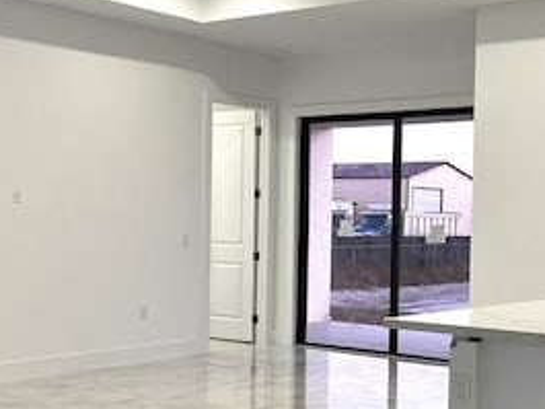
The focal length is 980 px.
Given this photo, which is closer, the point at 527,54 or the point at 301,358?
the point at 527,54

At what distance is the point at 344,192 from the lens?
9533 mm

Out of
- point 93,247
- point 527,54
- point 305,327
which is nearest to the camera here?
point 527,54

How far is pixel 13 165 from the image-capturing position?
297 inches

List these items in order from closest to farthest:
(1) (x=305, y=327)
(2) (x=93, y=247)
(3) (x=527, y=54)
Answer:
(3) (x=527, y=54) < (2) (x=93, y=247) < (1) (x=305, y=327)

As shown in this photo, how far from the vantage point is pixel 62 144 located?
7874 millimetres

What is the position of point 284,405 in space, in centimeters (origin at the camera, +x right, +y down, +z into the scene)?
(9, 134, 648)

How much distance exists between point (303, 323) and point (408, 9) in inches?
142

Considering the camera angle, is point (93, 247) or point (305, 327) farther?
point (305, 327)

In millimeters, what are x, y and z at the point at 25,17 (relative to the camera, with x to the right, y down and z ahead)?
(-1835, -1401, 7643)

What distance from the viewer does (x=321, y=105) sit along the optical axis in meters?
9.39

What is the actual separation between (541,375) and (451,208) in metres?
5.27

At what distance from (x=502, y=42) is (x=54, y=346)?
13.6 ft

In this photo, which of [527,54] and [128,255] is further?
[128,255]

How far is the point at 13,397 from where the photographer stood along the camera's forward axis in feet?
22.3

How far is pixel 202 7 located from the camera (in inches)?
323

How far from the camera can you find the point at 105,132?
8175 mm

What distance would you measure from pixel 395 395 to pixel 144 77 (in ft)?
11.5

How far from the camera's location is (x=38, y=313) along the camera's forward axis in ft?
25.2

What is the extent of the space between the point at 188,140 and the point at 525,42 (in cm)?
326

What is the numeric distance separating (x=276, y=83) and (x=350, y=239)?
5.58 feet

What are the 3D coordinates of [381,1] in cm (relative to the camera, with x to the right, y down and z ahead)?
(79, -147, 709)

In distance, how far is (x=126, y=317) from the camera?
834 centimetres
